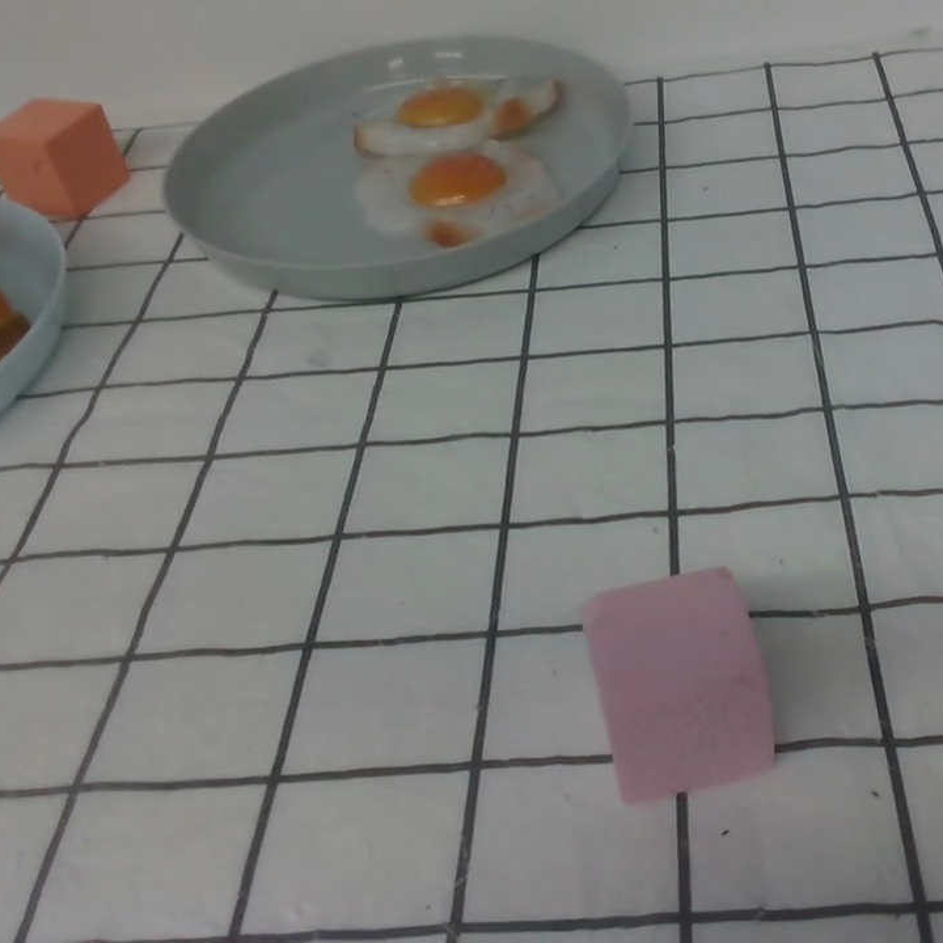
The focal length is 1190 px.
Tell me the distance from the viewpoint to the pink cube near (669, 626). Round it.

0.26 m.

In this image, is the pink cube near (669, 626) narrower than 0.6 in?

No.

